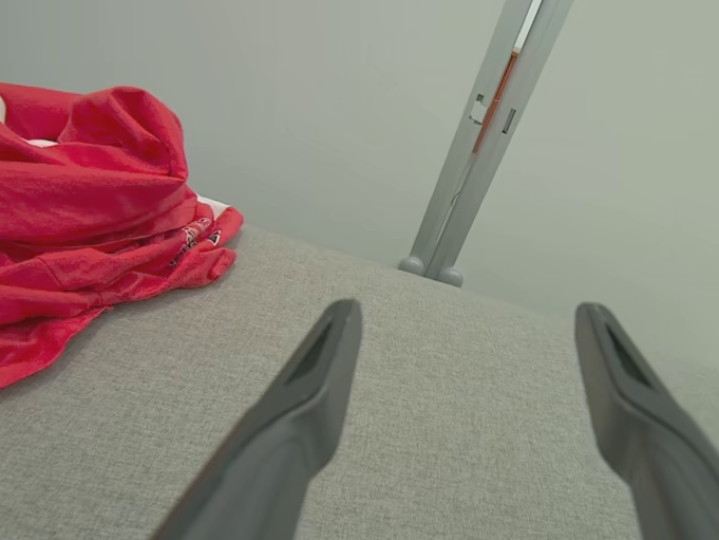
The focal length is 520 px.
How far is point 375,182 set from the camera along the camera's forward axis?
77.2cm

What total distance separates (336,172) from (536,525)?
0.59 meters

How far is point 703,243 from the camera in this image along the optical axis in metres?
0.78

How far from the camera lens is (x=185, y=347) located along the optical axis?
314 millimetres

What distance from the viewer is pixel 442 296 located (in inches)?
18.42

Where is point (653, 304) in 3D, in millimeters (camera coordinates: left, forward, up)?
(-519, 840, -61)

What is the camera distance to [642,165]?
2.392 ft

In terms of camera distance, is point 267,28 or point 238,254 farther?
point 267,28

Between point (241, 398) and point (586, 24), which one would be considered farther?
point (586, 24)

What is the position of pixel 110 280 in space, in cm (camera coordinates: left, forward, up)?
(13.4, 30.7, -0.6)

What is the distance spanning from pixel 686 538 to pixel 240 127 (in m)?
0.75

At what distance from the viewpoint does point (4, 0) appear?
2.269ft

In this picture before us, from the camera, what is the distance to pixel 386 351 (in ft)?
1.17

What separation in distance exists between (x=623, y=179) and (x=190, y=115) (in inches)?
24.73

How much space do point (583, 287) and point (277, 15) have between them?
2.010 ft

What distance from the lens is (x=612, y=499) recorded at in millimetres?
285

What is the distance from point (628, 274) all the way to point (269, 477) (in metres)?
0.88

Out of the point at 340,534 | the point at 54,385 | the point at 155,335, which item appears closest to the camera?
the point at 340,534

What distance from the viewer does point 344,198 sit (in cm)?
78.7

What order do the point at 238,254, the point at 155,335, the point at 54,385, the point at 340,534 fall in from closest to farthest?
the point at 340,534 < the point at 54,385 < the point at 155,335 < the point at 238,254

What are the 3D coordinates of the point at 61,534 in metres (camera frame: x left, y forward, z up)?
(0.114, 0.212, -0.102)

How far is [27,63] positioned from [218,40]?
0.24 metres

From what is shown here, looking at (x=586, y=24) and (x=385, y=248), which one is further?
(x=385, y=248)
